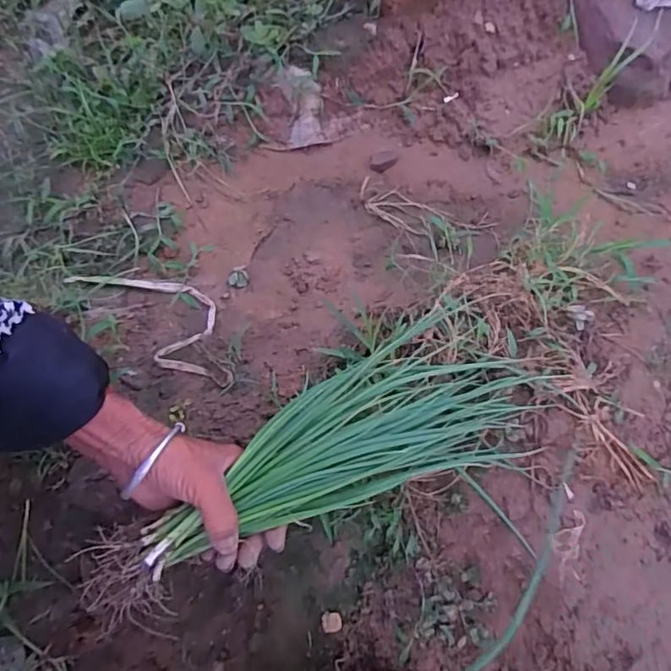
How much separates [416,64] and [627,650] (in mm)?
665

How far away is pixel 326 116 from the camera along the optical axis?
2.305 ft

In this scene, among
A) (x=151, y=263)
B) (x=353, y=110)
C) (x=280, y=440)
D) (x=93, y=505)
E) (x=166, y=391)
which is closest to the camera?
(x=280, y=440)

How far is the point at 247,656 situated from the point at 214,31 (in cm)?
69.5

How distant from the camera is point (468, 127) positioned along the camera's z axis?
0.71 meters

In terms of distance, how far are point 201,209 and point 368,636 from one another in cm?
50.9

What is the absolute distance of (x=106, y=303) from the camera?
608 millimetres

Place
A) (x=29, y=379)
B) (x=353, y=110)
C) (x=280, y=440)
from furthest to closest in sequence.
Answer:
1. (x=353, y=110)
2. (x=280, y=440)
3. (x=29, y=379)

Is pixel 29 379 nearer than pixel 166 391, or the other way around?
pixel 29 379

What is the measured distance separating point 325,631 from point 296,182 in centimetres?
51.7

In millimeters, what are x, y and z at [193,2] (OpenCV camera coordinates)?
(-165, -386, 633)

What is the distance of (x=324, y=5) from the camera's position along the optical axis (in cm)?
67.5

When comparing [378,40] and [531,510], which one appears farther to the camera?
[378,40]

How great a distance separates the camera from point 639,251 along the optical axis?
66.3 cm

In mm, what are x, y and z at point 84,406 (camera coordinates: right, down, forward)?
(-172, 48, 375)

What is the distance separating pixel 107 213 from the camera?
2.168ft

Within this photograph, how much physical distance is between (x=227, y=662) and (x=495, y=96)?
70.5 cm

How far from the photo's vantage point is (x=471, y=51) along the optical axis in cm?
68.3

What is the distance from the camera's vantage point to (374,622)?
0.47 meters

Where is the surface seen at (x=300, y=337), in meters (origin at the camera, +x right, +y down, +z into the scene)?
(-0.038, 0.002, 0.589)

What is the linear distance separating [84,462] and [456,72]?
0.62 m

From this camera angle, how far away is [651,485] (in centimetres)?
48.1

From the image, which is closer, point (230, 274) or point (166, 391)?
point (166, 391)
